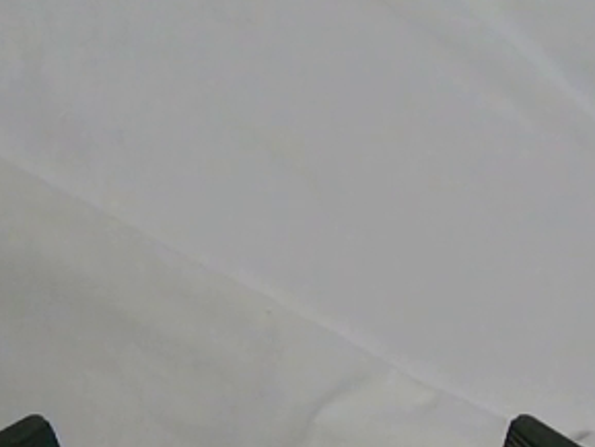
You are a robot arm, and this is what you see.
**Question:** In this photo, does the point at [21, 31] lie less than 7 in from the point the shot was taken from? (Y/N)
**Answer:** N

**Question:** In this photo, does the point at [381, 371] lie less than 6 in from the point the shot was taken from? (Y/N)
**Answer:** N

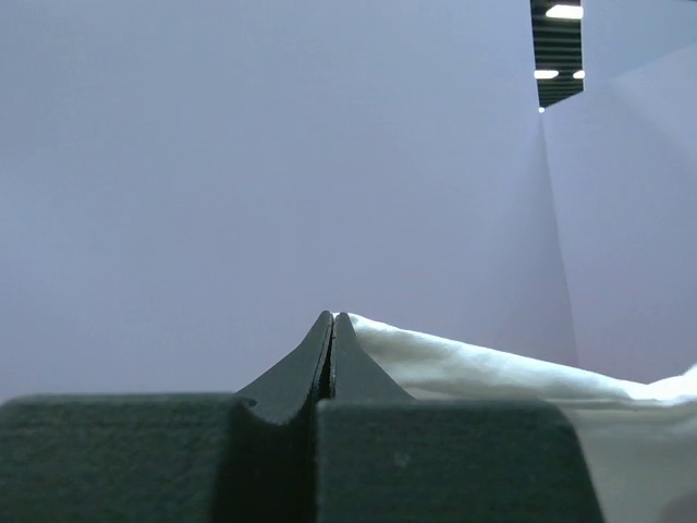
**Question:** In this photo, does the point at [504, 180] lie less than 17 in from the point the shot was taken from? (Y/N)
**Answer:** N

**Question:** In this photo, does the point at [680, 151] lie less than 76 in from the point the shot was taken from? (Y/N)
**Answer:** Y

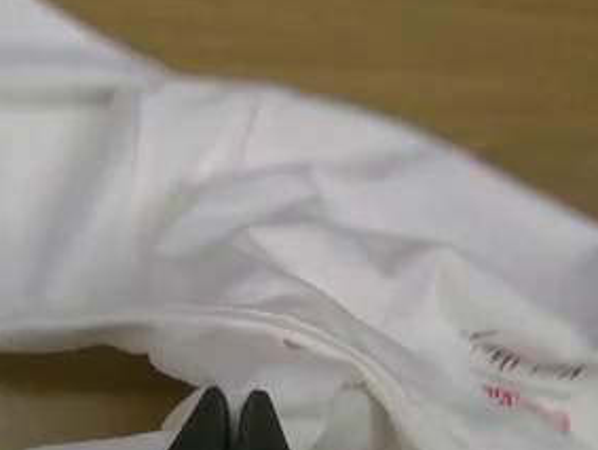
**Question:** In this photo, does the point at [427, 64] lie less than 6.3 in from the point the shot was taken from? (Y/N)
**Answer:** N

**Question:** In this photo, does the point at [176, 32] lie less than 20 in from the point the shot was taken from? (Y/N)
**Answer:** Y

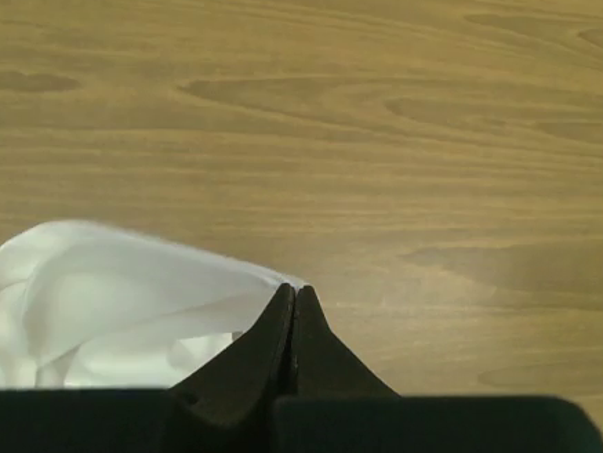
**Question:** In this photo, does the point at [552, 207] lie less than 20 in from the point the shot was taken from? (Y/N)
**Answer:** Y

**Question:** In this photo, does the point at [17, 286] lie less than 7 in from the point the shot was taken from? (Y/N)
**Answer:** N

